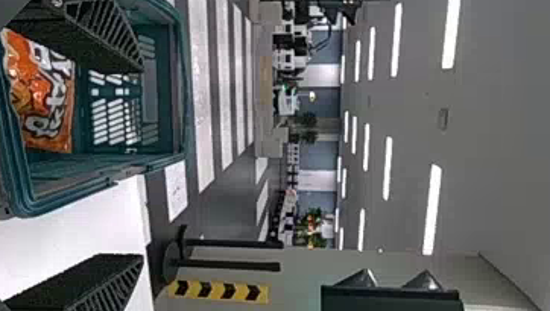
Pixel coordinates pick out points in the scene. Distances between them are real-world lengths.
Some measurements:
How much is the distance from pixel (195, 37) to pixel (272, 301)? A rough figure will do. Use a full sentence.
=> The 3D distance between pixel (195, 37) and pixel (272, 301) comes to 245 centimetres.
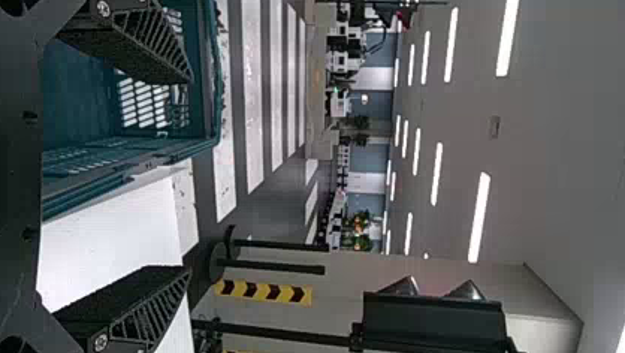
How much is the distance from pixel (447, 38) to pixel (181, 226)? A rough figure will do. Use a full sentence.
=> The 3D distance between pixel (447, 38) and pixel (181, 226) comes to 593 centimetres.
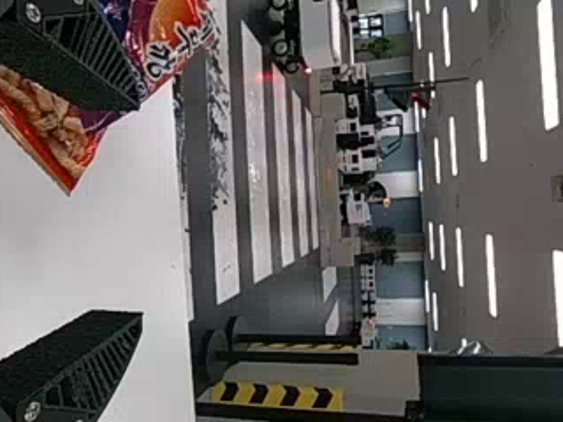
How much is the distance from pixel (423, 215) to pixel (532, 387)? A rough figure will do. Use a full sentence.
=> The 3D distance between pixel (423, 215) and pixel (532, 387) comes to 1108 centimetres.
